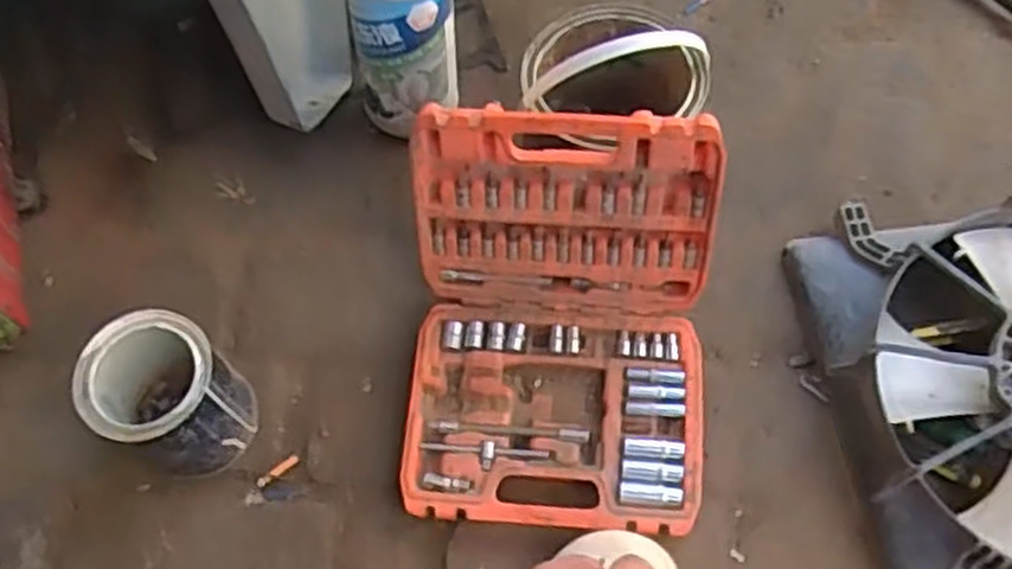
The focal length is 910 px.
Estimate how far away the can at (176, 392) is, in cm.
76.5
